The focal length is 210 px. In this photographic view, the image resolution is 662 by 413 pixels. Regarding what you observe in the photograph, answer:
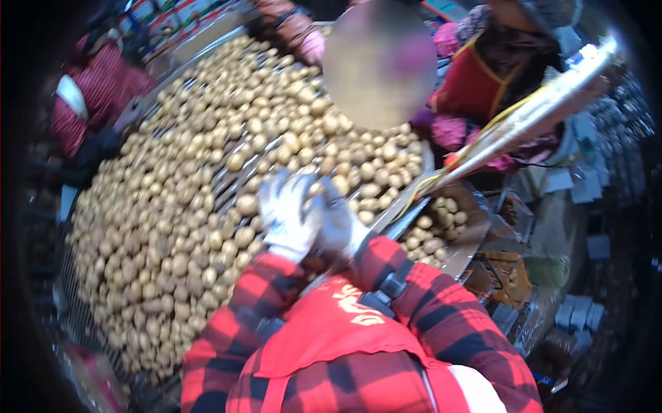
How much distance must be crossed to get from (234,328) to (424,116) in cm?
67.1

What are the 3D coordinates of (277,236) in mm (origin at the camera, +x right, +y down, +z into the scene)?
(-107, 28, 335)

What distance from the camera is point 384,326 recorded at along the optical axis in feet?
0.731

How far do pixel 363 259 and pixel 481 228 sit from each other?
62.5 cm

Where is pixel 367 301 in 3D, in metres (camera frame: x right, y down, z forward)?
(0.042, 0.141, 0.342)

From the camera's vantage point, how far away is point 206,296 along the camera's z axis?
0.422 meters

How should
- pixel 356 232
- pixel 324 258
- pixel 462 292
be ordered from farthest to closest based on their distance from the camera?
pixel 324 258 > pixel 356 232 > pixel 462 292

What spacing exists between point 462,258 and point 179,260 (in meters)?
0.884

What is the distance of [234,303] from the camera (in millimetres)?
295

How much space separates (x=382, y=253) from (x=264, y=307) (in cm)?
21.5

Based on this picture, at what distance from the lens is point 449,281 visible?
321 millimetres

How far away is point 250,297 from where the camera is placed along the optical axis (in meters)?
0.295

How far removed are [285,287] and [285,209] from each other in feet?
0.423

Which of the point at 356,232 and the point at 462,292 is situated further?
the point at 356,232

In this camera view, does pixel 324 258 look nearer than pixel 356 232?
No

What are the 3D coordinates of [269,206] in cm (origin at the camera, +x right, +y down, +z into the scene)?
(-12.4, -2.1, 34.4)

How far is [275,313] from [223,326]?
9.4 cm

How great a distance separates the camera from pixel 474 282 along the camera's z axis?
916mm

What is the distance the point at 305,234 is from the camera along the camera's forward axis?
1.109 feet

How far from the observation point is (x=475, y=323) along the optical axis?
19.9 centimetres

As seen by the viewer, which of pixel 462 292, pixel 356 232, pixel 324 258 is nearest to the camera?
pixel 462 292

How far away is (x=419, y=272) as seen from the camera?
0.330 meters
